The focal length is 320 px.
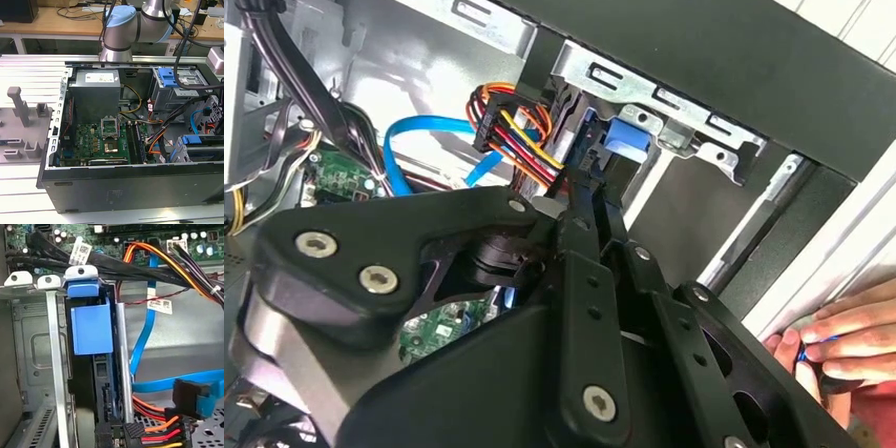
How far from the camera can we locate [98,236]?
0.298 metres

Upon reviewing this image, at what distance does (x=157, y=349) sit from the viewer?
0.336 metres

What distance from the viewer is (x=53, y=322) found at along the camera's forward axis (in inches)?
6.78

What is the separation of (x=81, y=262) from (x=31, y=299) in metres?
0.099

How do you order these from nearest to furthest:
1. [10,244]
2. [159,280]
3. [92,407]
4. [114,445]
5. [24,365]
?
1. [114,445]
2. [92,407]
3. [159,280]
4. [10,244]
5. [24,365]

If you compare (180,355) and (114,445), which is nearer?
(114,445)

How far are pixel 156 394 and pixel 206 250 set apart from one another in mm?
156

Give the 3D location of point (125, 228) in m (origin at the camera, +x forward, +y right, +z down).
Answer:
(0.288, 0.013, -0.100)

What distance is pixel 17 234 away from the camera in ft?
0.971

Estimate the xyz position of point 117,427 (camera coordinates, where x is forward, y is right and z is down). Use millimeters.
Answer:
(154, 3, 44)

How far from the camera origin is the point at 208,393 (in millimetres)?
189

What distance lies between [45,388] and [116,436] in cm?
19.7

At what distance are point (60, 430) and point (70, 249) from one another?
0.599ft

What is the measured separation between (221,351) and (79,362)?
0.210 meters

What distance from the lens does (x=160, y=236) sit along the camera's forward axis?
0.298 metres

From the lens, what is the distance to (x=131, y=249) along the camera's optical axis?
0.892ft

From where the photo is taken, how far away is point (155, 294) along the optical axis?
267 millimetres

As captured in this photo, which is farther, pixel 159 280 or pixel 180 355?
pixel 180 355

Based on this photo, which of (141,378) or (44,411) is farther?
(141,378)

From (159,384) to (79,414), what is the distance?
0.069 metres

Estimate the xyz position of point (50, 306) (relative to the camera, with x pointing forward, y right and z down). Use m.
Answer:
(0.171, -0.034, -0.016)

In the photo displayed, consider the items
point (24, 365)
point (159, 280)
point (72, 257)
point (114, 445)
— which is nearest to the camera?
point (114, 445)

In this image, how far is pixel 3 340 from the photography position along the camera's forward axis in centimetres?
27.7
